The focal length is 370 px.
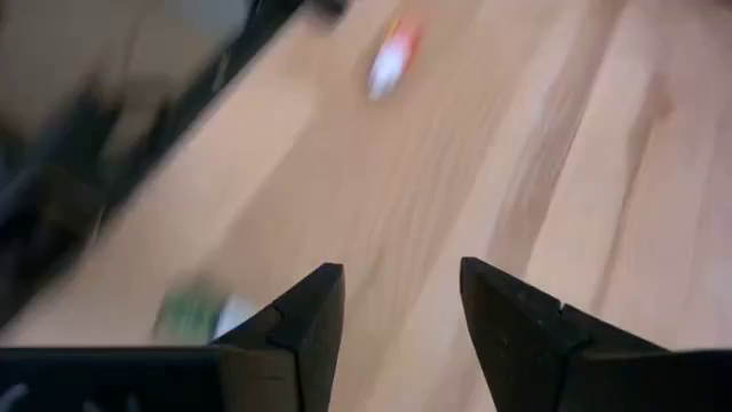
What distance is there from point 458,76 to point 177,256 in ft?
0.610

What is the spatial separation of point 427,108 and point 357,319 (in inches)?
4.93

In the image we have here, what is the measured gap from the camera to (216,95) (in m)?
0.193

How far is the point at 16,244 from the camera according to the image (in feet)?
0.404

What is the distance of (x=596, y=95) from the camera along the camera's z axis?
0.247 meters

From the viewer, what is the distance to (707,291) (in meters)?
0.215

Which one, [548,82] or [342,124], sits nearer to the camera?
[342,124]

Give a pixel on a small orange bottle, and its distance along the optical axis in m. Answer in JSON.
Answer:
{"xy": [391, 57], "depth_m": 0.210}

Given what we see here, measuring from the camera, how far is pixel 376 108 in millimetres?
210

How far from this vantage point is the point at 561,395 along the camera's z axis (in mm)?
59

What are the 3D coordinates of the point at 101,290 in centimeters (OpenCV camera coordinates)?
(-11.2, 3.4, 15.4)

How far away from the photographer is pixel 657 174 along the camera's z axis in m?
0.236

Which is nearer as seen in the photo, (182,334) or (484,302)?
(484,302)

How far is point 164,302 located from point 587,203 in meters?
0.229

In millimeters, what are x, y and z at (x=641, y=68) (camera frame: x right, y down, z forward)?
(198, -101, 265)

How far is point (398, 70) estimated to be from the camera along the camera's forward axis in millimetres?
209

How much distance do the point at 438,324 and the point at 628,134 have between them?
0.185 metres

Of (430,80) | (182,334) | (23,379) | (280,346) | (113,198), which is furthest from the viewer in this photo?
(430,80)
